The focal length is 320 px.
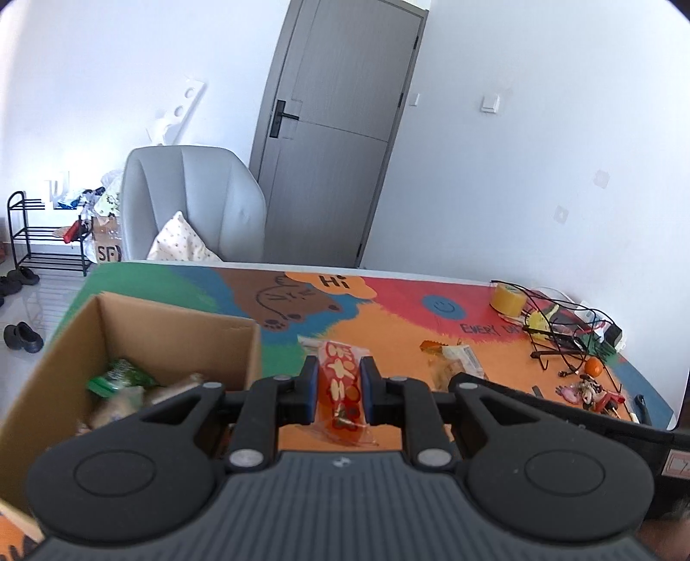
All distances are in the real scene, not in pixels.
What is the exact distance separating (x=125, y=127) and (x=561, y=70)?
2148 mm

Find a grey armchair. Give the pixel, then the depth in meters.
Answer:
[190,203], 0.841 meters

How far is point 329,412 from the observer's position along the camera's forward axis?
0.128 m

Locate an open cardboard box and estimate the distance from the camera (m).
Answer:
[173,319], 0.239 m

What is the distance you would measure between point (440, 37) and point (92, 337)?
212.5 cm

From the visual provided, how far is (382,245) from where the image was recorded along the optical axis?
6.646 feet

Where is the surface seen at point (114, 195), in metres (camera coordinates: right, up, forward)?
(-1.113, 0.455, 1.253)

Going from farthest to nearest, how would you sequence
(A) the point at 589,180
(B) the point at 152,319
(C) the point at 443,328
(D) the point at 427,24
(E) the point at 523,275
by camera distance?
(D) the point at 427,24
(E) the point at 523,275
(A) the point at 589,180
(C) the point at 443,328
(B) the point at 152,319

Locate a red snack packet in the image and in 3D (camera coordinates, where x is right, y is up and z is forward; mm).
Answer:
(343,391), at (1, -44, 131)

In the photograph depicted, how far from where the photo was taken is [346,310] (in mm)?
510

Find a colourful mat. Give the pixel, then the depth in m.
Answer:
[388,311], 0.539 m

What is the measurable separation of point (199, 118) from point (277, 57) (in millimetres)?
570

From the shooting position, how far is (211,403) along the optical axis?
0.269 ft

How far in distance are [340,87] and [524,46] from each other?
1.116m

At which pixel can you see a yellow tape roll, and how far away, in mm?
[506, 298], 642 mm

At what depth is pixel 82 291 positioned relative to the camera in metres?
0.363

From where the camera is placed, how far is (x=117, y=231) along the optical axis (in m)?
1.346

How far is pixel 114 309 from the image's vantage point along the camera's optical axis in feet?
0.740

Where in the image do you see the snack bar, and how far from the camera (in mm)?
(457, 360), 207 mm

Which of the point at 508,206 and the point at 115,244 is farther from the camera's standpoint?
the point at 115,244

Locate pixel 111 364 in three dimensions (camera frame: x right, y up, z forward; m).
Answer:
(-0.216, -0.072, 0.241)

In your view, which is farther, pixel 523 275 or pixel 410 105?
pixel 410 105

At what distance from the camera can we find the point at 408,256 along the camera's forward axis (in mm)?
1754
